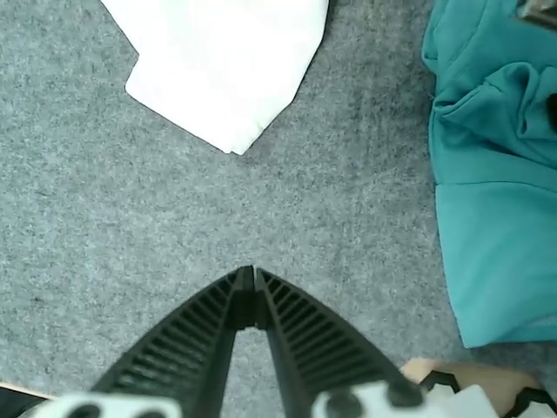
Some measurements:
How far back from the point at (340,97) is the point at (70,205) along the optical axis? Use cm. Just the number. 4.5
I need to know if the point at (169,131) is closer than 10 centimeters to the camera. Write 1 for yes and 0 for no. 0
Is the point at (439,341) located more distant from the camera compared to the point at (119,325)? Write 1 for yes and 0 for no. 0
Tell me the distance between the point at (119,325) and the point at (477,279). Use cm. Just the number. 23.9
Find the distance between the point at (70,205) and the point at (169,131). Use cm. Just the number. 9.2
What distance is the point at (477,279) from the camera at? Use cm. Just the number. 22.8
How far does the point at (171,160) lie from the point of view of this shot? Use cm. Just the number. 25.6
